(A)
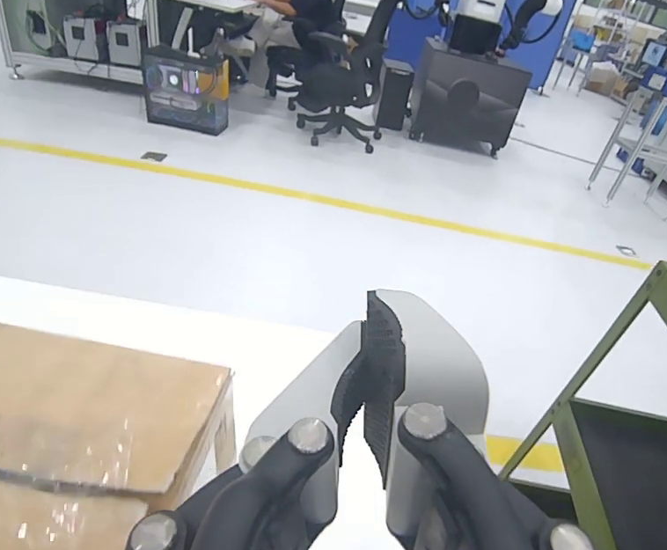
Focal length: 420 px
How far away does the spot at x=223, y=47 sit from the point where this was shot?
10.3 feet
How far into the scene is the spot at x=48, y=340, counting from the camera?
1.1 feet
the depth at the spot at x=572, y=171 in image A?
12.0 feet
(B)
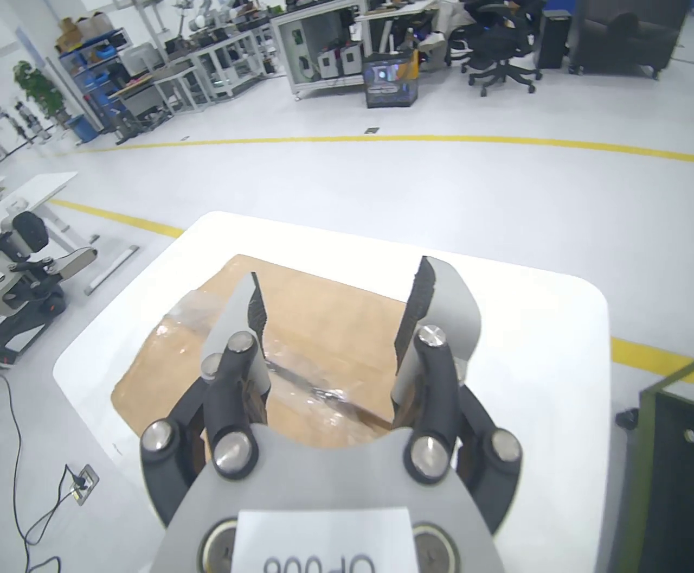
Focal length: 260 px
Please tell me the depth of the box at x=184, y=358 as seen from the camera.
0.9 feet
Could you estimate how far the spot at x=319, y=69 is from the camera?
9.9 feet
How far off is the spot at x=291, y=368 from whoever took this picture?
0.8 feet
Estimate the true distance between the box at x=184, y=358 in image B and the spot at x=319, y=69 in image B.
12.3 feet
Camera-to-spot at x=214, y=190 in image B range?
7.3 feet
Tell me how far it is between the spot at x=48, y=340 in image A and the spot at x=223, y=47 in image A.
10.8 feet
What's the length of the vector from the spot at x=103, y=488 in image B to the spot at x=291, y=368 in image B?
4.3 feet
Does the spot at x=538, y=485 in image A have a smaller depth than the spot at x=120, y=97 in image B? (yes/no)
yes
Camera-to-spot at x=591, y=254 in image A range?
7.8 feet
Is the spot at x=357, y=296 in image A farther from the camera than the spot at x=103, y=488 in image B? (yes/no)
yes
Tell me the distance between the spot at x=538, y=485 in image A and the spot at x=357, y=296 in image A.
3.2 feet
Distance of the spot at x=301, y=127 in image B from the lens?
8.9 feet
